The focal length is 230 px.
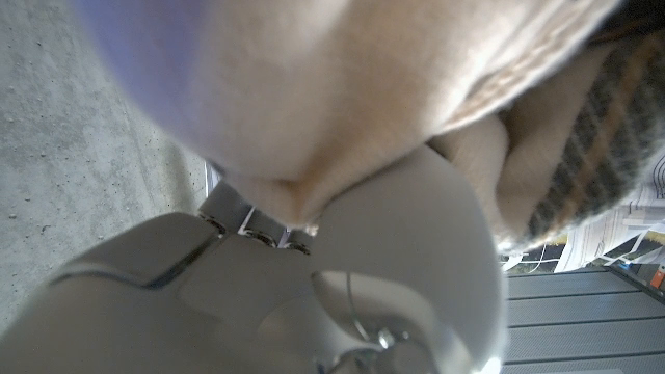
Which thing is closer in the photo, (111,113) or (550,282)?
(111,113)

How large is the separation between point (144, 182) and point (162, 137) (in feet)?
0.449

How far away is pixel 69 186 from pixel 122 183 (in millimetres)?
103

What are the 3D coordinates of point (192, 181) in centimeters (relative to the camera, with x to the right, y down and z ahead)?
(-44.4, -3.5, 75.6)

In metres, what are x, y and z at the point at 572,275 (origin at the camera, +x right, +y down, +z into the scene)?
(1.779, 0.561, 1.681)

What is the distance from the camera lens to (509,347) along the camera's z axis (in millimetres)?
1293

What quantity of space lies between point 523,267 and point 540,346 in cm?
92.2

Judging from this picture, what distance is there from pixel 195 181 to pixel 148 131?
207mm

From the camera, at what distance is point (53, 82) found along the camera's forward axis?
1.274 feet

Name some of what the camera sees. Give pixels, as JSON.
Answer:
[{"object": "scarf", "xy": [344, 94]}]

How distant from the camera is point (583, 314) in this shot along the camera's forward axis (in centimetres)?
143.9

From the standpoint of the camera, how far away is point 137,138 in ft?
1.814

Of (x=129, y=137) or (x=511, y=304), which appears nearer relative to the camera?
(x=129, y=137)

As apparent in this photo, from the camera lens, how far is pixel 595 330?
4.421 ft

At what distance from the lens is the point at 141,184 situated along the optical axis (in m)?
0.560

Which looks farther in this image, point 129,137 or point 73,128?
point 129,137

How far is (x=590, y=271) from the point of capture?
1.694 metres

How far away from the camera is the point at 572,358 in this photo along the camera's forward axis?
1225 millimetres
